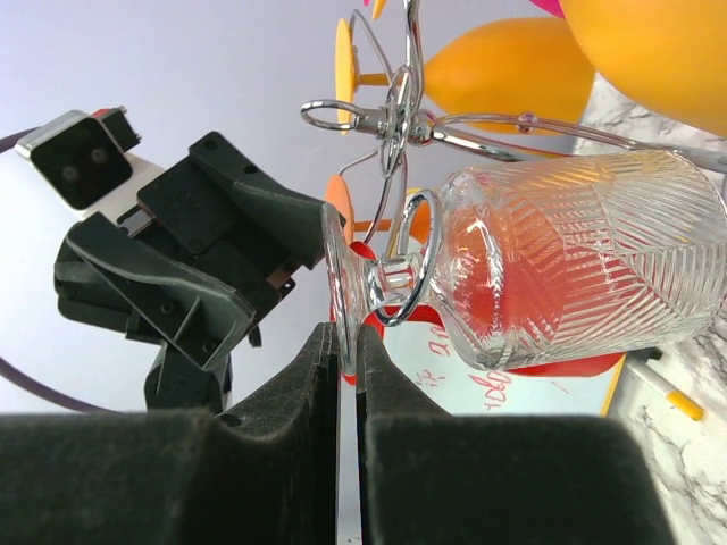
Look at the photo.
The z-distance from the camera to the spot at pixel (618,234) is 12.2 centimeters.
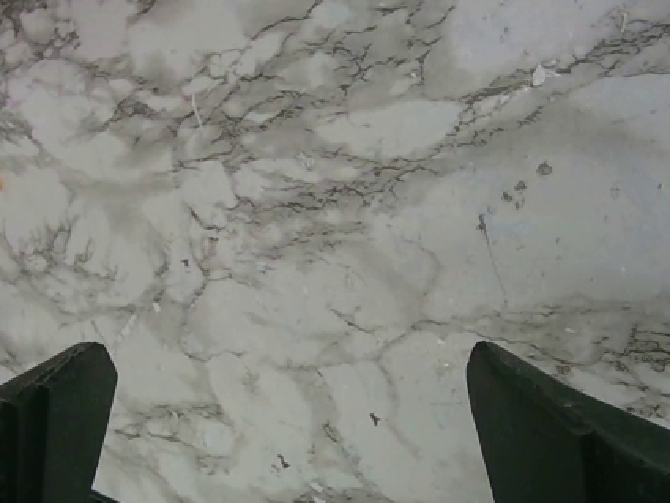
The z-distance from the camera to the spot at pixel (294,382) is 35.8 centimeters.
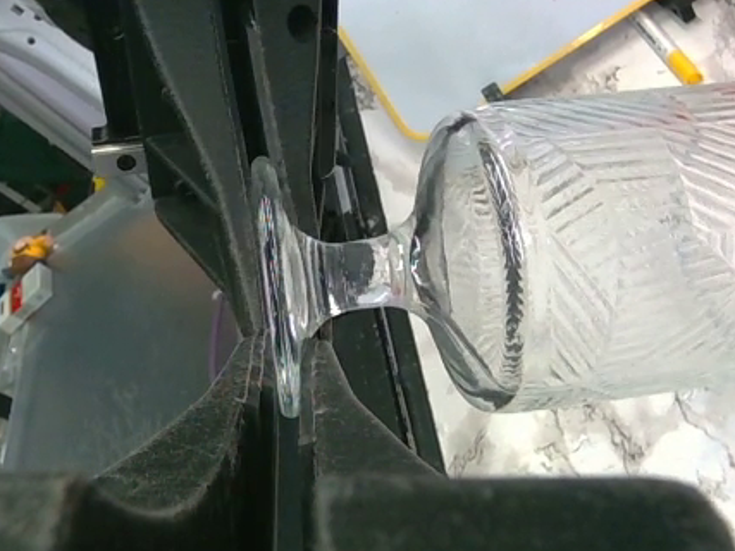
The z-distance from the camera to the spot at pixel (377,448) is 8.4 centimeters.
